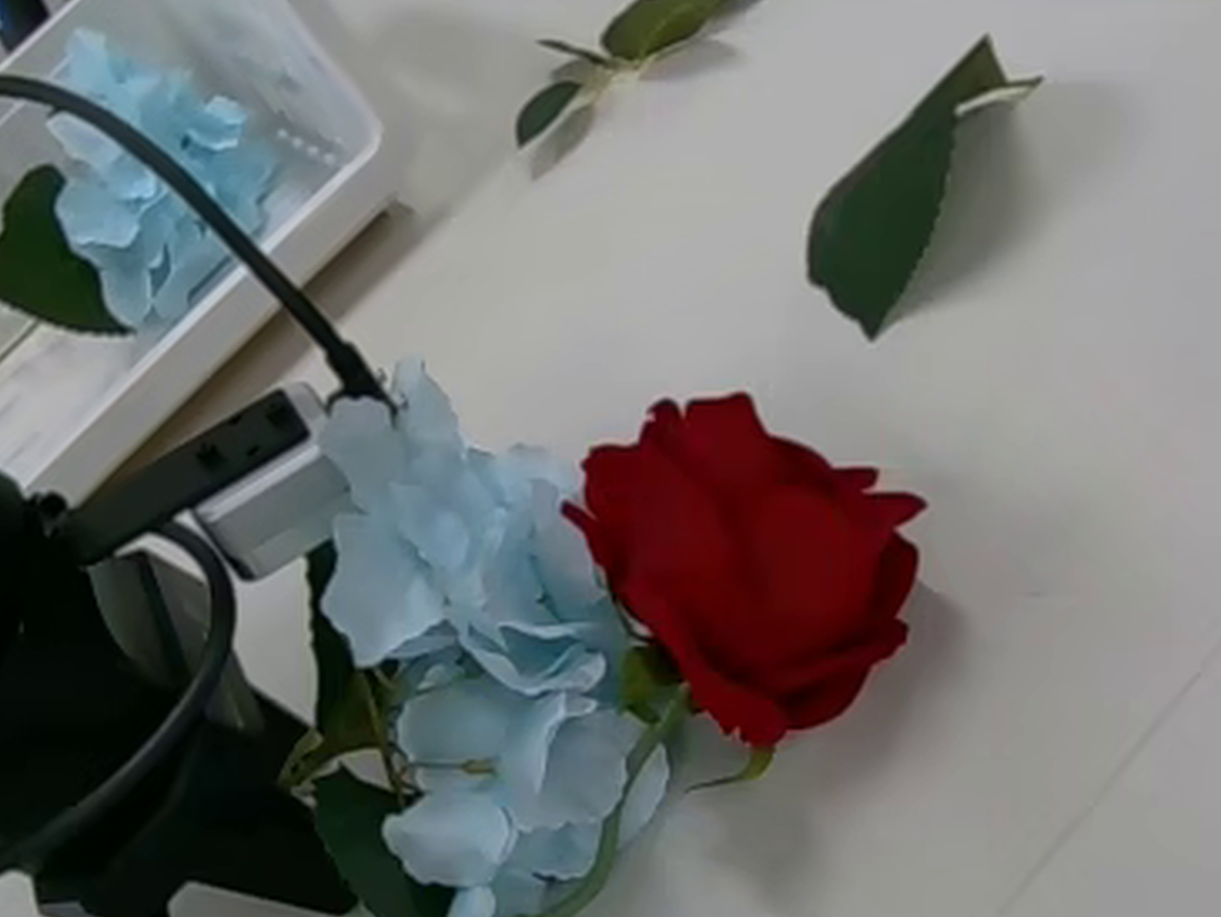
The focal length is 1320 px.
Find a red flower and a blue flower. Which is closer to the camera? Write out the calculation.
Red flower: at (771, 587), depth ≈ 30.3 cm
Blue flower: at (148, 252), depth ≈ 62.4 cm
Depths: 30.3 < 62.4
Closer to the camera: red flower
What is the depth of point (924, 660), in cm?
33.0
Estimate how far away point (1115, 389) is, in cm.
35.0
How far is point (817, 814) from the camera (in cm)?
31.9
